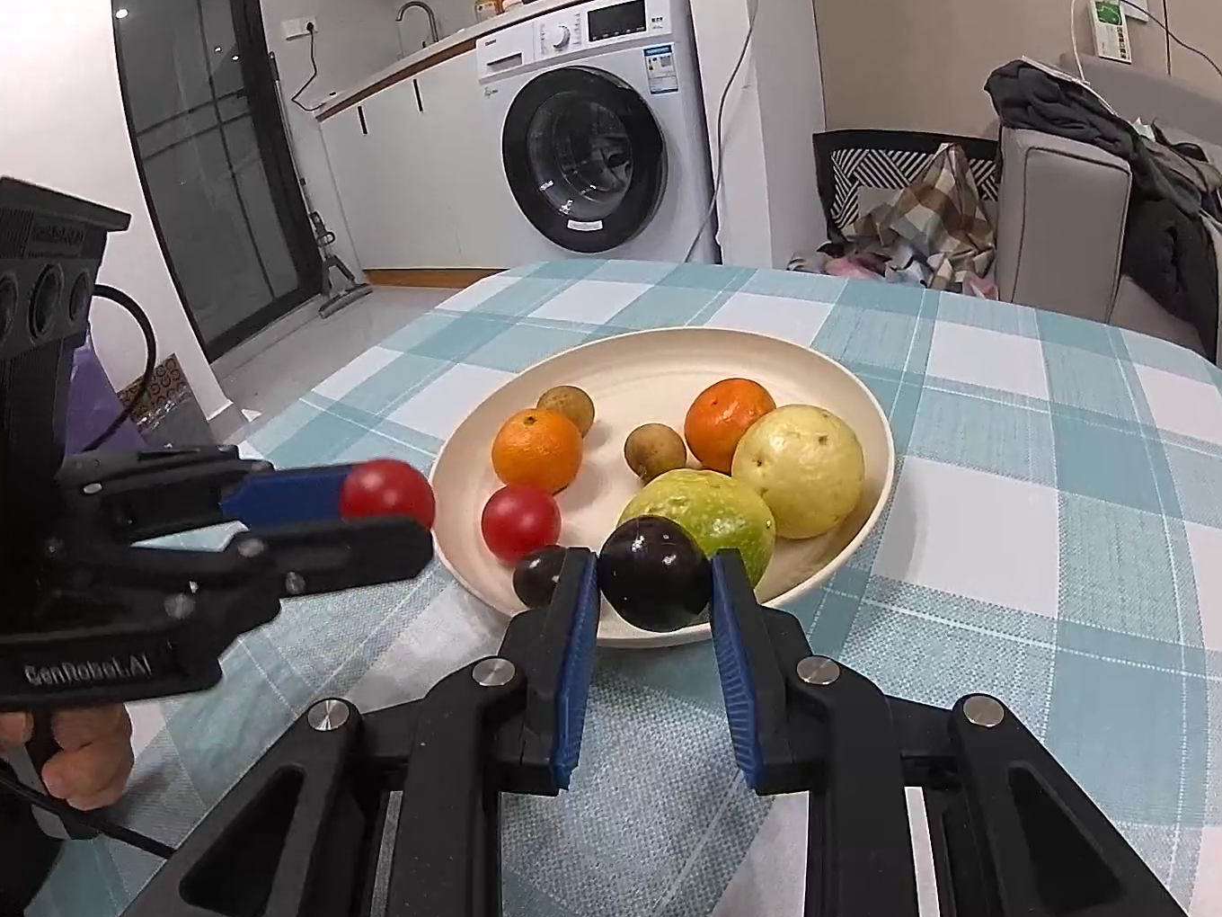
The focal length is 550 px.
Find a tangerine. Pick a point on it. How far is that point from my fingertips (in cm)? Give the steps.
Where the fingertips would meet: at (656, 588), depth ≈ 12.9 cm
Tangerine: at (717, 418), depth ≈ 22.0 cm
Forward = object depth - fingertip depth = 22.0 - 12.9 = 9.1 cm
Right of the fingertips ≈ 2.5 cm
Down from the fingertips ≈ -4.3 cm
Distance = √(forward² + right² + down²) = √(9.1² + 2.5² + (-4.3)²) = 10.4 cm
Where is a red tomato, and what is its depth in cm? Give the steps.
Position in the image: (523, 516)
Opposite edges: (483, 536), (554, 502)
Span in pixels = √((554 - 483)² + (536 - 502)²) = 79 px
Physical span ≈ 3.1 cm
Depth = focal length × physical span / span in pixels = 550 × 3.1 / 79 = 21.6 cm
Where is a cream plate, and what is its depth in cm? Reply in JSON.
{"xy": [637, 378], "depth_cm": 30.6}
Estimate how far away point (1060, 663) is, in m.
0.14
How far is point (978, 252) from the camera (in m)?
1.17
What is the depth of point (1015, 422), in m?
0.24
